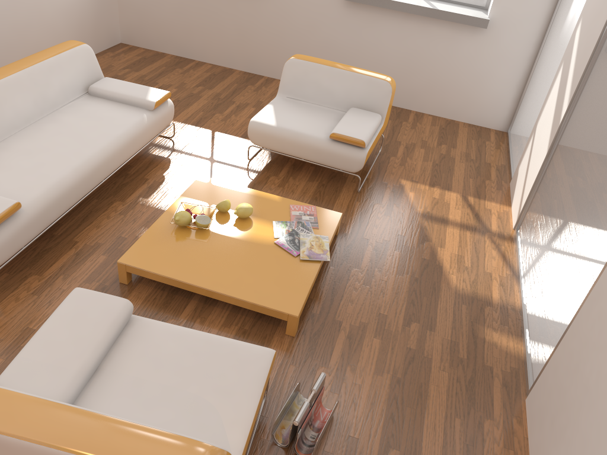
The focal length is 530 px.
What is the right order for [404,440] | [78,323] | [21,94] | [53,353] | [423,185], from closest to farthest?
[53,353] < [78,323] < [404,440] < [21,94] < [423,185]

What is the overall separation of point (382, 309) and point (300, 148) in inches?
57.1

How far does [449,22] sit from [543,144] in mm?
1851

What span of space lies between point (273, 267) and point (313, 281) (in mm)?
234

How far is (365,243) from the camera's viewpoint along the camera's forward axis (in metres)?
3.42

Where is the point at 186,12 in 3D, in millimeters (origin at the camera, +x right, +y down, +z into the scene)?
(-1223, -2245, 5493)

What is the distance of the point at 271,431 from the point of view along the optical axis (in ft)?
7.35

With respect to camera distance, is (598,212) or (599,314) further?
(598,212)

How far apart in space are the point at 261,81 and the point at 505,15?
2409 millimetres

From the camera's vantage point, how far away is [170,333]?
2144 mm

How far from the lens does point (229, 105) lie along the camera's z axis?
489 cm

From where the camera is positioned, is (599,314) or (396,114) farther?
(396,114)

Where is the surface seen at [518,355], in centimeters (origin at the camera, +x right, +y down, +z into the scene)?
(114, 68, 278)

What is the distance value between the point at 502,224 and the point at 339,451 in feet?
7.51

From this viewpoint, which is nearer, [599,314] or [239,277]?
[599,314]

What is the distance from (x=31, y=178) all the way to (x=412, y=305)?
2243 millimetres

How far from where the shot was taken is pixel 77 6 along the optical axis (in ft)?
16.6

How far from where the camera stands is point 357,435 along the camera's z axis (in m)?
2.28

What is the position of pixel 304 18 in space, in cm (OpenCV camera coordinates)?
(1, -207, 518)

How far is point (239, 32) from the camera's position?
545cm

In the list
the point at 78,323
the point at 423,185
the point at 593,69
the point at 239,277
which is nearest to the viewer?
the point at 78,323

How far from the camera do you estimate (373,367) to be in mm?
2595

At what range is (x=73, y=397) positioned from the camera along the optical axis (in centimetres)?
182
